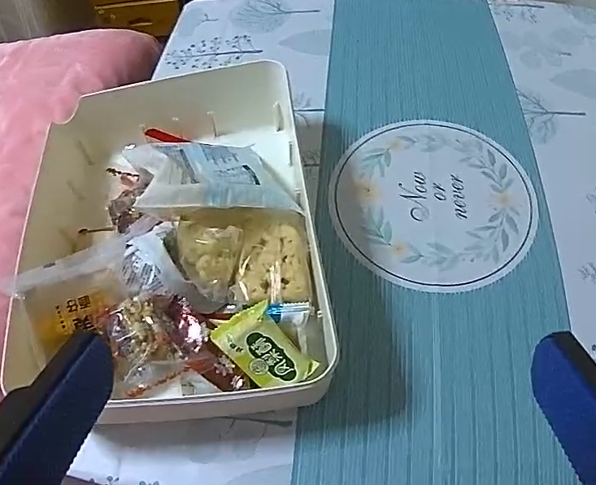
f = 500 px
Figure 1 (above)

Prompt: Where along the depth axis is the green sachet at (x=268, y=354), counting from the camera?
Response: 346 mm

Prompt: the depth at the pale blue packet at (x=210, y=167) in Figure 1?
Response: 433 mm

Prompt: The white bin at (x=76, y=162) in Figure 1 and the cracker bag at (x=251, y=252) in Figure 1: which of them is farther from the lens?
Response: the white bin

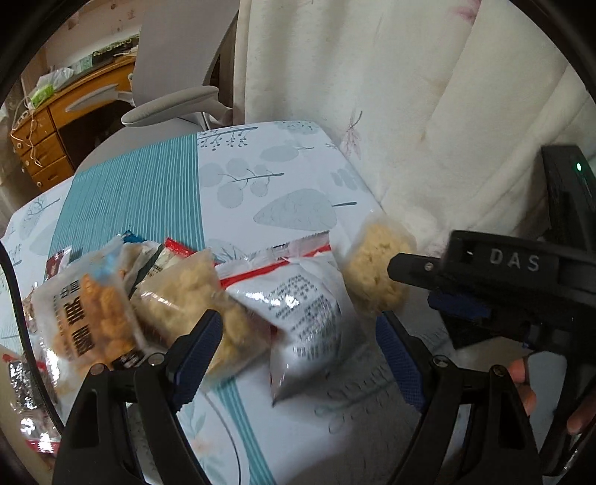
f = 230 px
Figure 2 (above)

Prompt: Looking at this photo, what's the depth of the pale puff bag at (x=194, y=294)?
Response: 136 mm

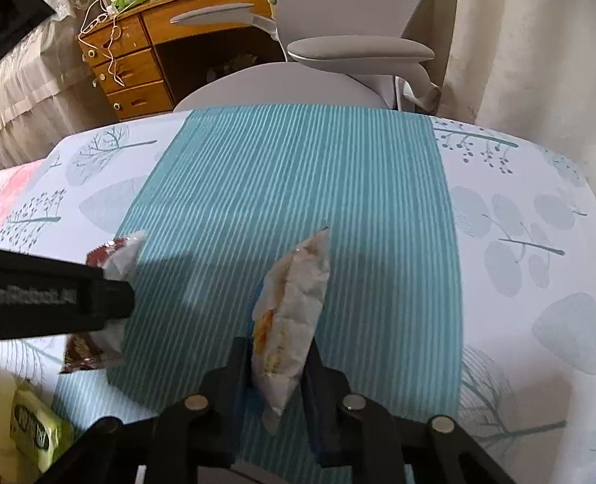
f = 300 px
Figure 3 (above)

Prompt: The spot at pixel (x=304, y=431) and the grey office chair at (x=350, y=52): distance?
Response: 341 mm

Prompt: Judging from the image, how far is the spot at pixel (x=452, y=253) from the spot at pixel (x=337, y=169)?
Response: 97 mm

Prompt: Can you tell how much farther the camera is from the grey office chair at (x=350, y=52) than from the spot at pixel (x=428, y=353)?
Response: 144 mm

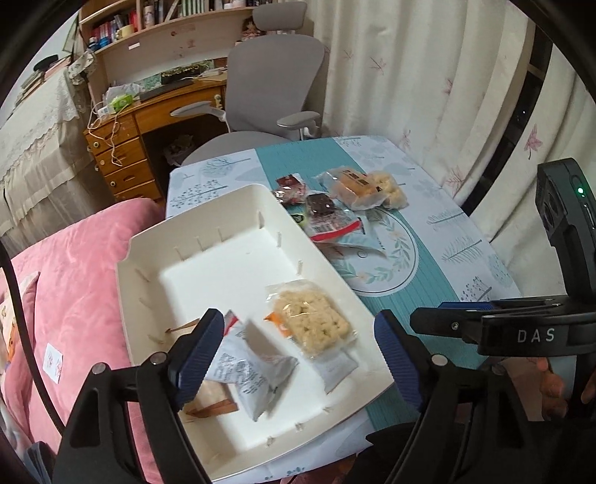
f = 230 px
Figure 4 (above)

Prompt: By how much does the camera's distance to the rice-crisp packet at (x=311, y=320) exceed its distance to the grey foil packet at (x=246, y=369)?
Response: 37 mm

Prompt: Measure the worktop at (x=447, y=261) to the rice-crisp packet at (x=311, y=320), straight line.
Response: 300 mm

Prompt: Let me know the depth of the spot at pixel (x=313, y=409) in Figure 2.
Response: 147 mm

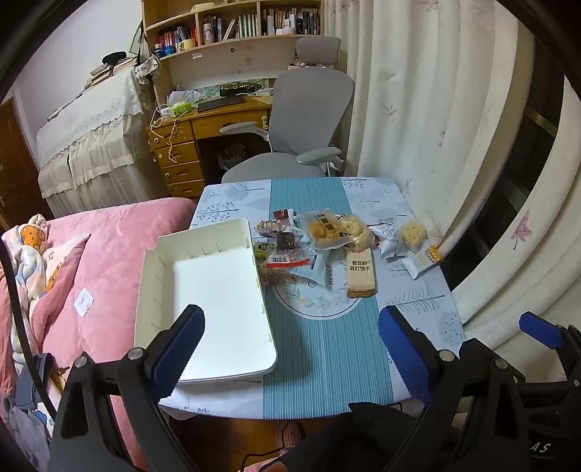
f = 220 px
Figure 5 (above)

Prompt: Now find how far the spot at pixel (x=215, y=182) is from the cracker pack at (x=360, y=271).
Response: 1507 mm

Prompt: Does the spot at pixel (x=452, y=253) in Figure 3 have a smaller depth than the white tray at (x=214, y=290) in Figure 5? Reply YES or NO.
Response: YES

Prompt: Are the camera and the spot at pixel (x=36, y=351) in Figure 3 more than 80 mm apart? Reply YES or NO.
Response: YES

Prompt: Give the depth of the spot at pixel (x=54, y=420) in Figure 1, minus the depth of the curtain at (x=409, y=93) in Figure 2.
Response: -72 mm

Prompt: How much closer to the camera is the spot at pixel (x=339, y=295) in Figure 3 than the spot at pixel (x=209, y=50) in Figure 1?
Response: 476 mm

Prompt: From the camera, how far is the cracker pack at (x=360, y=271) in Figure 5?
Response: 473 mm

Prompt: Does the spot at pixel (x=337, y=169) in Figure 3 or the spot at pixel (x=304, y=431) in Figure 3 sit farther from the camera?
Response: the spot at pixel (x=337, y=169) in Figure 3

